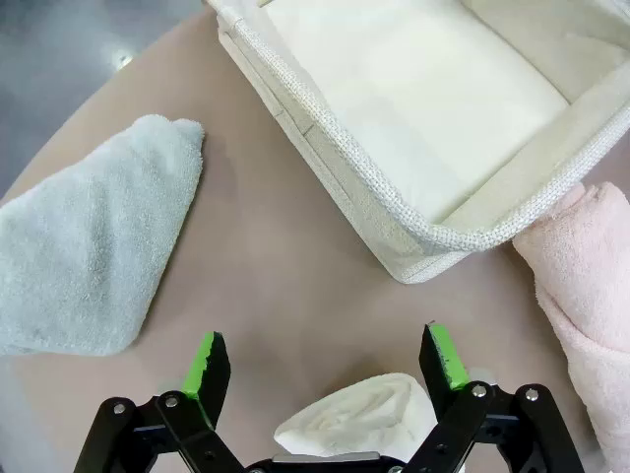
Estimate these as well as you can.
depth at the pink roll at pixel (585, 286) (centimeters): 15
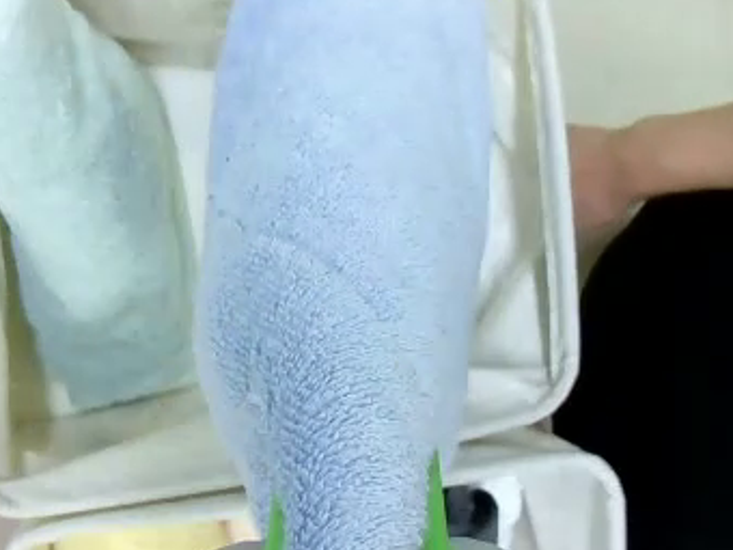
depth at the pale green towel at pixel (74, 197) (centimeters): 28
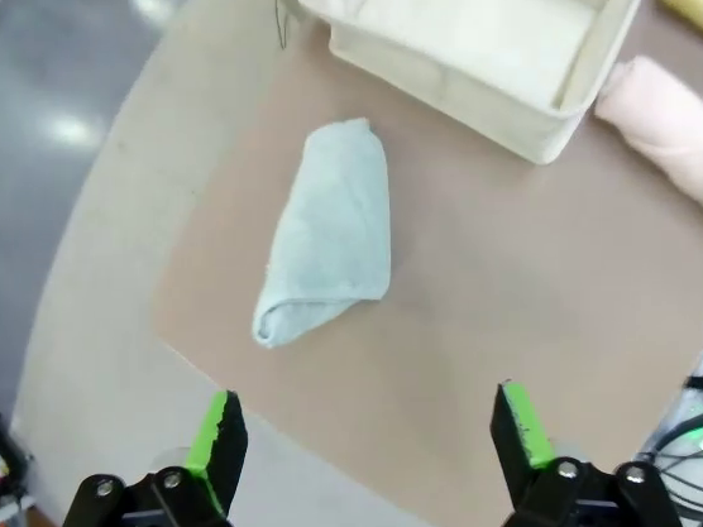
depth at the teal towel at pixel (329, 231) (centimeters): 37
